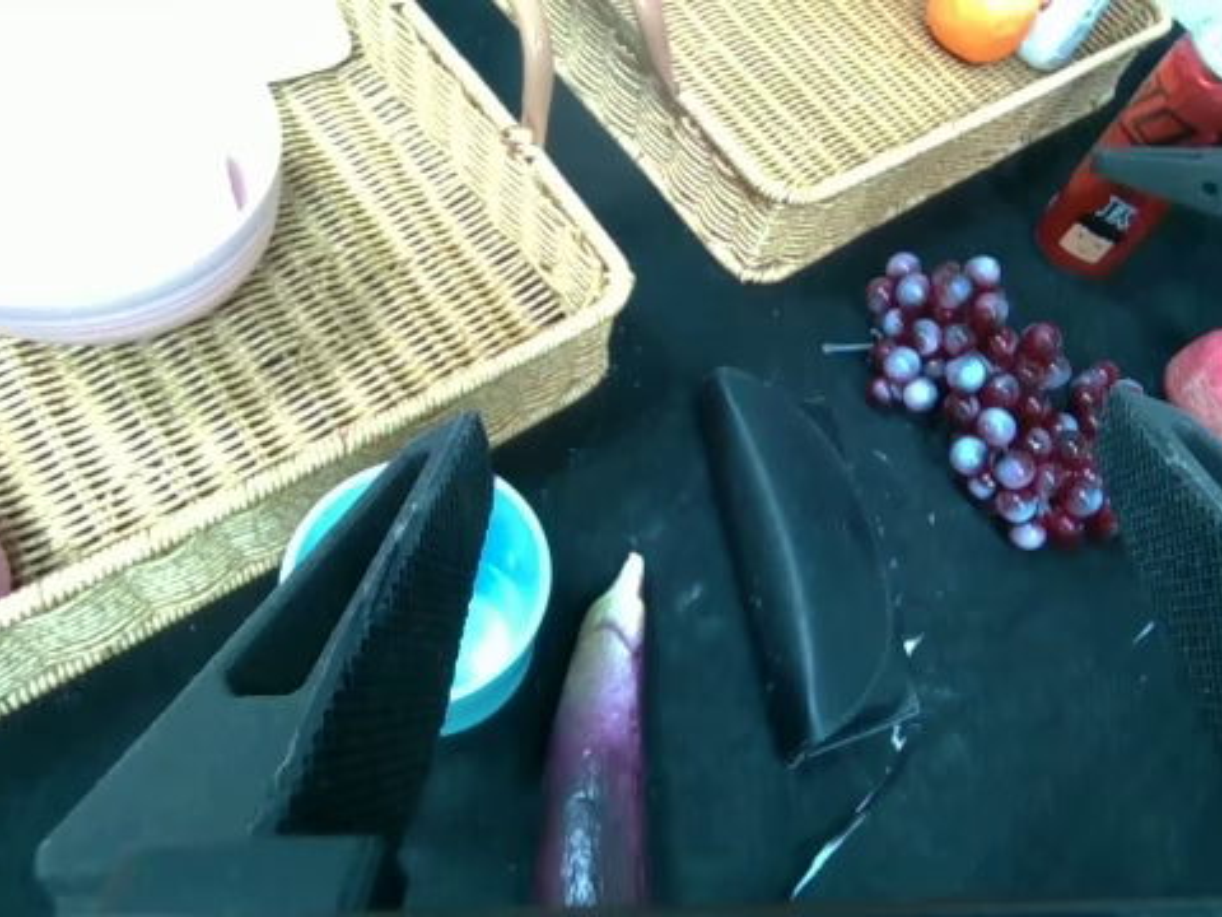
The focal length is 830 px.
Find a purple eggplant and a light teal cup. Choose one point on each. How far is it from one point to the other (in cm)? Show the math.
Purple eggplant: pixel (594, 836), depth: about 28.0 cm
Light teal cup: pixel (515, 564), depth: about 26.9 cm
Offset in the image plane: about 9.8 cm
Depth offset = 28.0 - 26.9 = 1.1 cm
Straight-line distance = sqrt(offset in the image plane^2 + depth offset^2) = sqrt(9.8^2 + 1.1^2) = 9.9 cm
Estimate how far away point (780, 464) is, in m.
0.37
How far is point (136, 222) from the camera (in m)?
0.34
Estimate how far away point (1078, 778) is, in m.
0.38
